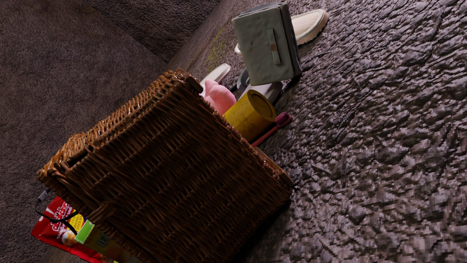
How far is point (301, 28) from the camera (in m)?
0.715
